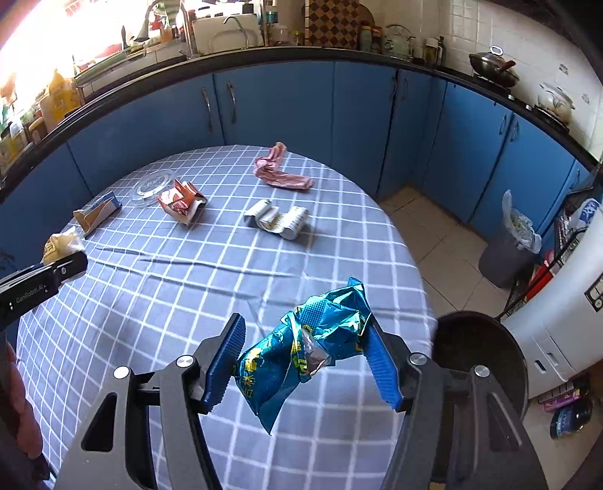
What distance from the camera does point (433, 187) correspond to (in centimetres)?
116.8

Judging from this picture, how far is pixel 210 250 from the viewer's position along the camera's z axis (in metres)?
0.218

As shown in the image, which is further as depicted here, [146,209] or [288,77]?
[288,77]

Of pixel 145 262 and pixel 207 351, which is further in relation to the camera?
pixel 145 262

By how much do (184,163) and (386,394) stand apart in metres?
0.420

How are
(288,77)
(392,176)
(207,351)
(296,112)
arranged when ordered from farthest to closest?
(392,176)
(296,112)
(288,77)
(207,351)

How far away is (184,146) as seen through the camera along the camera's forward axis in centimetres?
46.3

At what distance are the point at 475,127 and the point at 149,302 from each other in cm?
131.8

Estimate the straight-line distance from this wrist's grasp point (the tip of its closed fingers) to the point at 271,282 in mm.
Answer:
71

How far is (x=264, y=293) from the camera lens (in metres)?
0.188

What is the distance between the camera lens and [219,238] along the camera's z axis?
0.228 meters

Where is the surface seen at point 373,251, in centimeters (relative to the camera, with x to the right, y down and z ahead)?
(6.8, -0.4, 21.3)

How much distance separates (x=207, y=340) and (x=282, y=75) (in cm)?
64.2

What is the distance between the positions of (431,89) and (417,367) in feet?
4.393

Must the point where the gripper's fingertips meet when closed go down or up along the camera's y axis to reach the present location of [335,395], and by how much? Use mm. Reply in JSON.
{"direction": "down", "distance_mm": 58}

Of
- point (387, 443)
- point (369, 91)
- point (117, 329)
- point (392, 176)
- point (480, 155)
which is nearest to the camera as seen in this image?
point (387, 443)

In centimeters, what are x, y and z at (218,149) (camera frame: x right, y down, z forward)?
(-14.9, -19.1, 36.6)

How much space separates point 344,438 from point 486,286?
1.135 metres

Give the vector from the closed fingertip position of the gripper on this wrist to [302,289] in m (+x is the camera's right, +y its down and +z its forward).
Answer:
(0.000, -0.009, 0.060)

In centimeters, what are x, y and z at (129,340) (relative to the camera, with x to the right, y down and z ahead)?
(-15.3, 7.6, 15.4)

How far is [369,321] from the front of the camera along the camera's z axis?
10.1 cm

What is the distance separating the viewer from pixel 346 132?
2.457ft

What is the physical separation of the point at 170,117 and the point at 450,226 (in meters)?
1.349

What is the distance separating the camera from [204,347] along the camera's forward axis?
0.081 m

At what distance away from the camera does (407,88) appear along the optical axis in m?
0.736

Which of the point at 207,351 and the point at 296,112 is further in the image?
the point at 296,112

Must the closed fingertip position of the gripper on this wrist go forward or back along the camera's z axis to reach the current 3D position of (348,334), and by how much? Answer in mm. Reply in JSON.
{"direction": "back", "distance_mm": 32}
